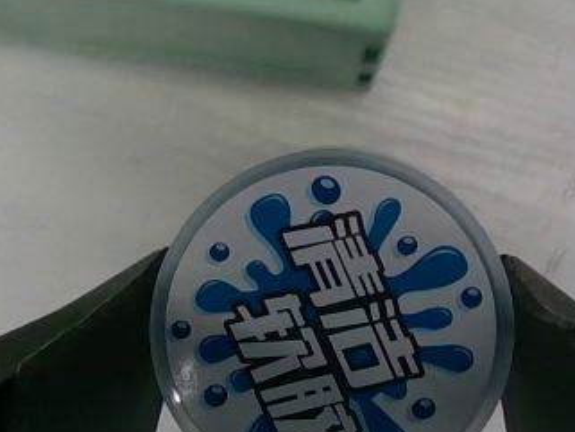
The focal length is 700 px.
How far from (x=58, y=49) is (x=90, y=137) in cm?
2.5

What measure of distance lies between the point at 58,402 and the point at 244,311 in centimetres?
3.4

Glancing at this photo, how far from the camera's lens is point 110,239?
194 millimetres

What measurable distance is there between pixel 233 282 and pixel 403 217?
0.095 ft

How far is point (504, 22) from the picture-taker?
181 millimetres

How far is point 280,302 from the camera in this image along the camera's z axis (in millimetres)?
114

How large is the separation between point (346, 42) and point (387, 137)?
0.241 ft

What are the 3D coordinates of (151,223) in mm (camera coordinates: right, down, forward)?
(-36, 2, 193)

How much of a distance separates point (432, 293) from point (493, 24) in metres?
0.100

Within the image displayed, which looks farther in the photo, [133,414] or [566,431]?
[133,414]

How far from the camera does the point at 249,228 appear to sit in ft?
0.371

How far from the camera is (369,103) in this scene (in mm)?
185

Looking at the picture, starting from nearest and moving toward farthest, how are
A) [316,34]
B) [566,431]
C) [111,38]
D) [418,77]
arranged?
1. [566,431]
2. [316,34]
3. [111,38]
4. [418,77]

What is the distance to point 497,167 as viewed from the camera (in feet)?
0.603

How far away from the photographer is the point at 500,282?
4.39 inches

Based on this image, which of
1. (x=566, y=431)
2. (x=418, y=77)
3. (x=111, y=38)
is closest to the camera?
(x=566, y=431)

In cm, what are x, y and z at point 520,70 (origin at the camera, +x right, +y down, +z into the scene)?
(6.2, -3.9, 18.2)

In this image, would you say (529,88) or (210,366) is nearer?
(210,366)

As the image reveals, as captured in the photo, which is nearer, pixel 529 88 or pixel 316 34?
pixel 316 34

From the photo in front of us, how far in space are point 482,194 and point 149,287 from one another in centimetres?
9.7

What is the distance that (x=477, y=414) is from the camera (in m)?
0.113

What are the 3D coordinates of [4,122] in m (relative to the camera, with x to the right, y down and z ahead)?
(-0.074, -0.025, 0.194)

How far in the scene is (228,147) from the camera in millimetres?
189
